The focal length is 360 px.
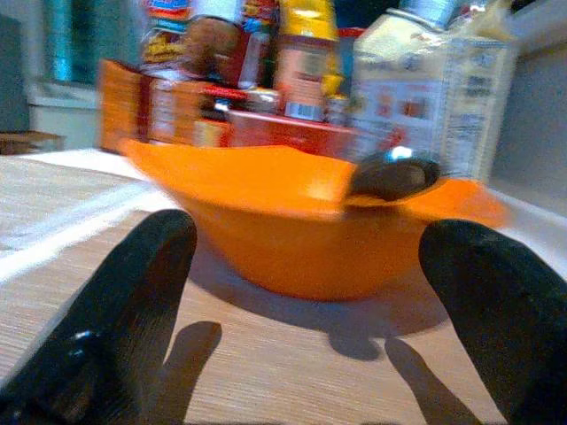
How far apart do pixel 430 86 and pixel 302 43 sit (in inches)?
4.88

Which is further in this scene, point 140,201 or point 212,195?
point 140,201

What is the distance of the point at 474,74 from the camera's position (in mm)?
319

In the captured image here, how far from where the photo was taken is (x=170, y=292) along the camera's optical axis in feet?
0.272

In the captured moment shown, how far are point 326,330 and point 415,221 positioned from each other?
0.063 metres

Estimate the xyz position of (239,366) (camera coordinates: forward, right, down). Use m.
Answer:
(0.119, -0.015, 0.053)

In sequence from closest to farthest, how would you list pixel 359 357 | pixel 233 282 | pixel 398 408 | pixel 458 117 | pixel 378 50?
pixel 398 408, pixel 359 357, pixel 233 282, pixel 458 117, pixel 378 50

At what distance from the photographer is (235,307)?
0.153 m

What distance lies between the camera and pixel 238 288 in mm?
170

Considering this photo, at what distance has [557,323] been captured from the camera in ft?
0.188

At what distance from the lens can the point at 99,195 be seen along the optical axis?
0.948 ft

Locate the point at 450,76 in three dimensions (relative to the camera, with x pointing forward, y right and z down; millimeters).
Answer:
(311, 146, -115)

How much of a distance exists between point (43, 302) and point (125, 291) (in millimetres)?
102

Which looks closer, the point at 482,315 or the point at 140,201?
the point at 482,315

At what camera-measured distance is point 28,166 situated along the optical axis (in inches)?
13.57

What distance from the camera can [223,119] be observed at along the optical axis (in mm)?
403

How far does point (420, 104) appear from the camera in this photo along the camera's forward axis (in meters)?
0.336

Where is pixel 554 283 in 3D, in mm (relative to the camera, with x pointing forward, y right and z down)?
(64, 49, 14)

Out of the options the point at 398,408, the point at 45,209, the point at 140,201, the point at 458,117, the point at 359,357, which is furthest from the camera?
the point at 458,117

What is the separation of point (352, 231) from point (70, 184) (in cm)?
27.9

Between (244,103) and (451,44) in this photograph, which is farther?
(244,103)

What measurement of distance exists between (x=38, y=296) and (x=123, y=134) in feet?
1.250

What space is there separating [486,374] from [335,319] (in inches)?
3.25
